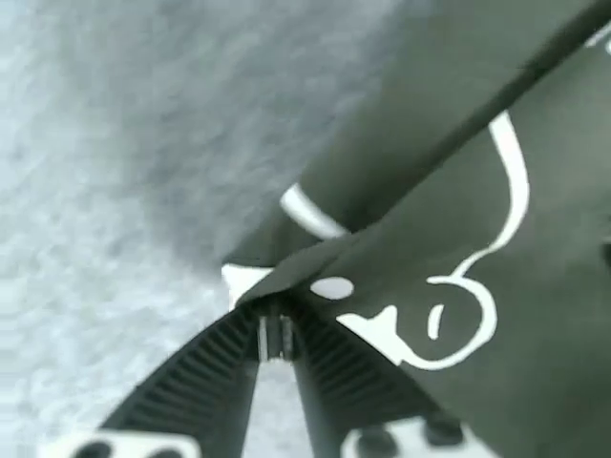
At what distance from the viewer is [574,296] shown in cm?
11.9

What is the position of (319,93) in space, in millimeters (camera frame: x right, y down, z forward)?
(4, -33, 105)

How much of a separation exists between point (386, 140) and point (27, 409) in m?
0.144

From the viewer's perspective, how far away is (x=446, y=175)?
0.352 feet

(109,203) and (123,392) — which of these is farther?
(123,392)

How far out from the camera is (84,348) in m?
0.134

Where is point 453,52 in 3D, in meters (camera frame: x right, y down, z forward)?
(0.035, -0.042, 0.102)

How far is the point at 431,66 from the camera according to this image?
103 mm

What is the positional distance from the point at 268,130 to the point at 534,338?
9.5 cm

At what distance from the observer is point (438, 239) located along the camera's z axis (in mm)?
114

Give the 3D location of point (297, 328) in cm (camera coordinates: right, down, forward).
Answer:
(-0.2, 2.6, 11.3)

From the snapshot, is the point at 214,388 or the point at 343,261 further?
the point at 343,261

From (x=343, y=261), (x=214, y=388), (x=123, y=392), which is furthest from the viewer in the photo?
(x=123, y=392)

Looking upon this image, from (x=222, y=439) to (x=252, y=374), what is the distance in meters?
0.025

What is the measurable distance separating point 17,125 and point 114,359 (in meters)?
0.073

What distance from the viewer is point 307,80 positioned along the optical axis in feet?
0.342

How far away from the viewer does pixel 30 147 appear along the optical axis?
0.366 feet

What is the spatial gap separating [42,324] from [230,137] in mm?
83

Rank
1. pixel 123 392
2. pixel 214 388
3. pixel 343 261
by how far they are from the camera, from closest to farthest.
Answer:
pixel 214 388, pixel 343 261, pixel 123 392

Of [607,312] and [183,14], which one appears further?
[607,312]

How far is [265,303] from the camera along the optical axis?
12.0 cm

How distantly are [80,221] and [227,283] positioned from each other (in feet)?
0.143

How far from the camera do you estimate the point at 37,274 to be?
0.410 feet
